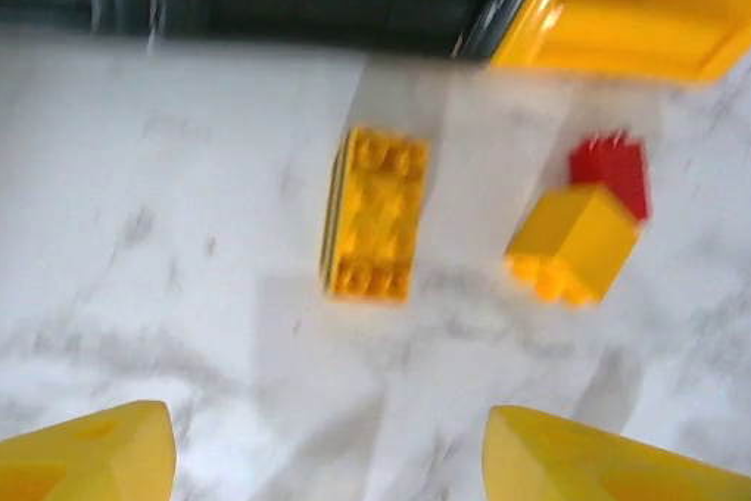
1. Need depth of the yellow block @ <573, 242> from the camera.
23.1 cm.
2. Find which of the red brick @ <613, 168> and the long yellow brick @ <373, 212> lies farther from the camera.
The red brick.
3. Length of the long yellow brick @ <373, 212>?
6.2 cm.
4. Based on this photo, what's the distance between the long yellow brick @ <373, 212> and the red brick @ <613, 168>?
11.9 cm.
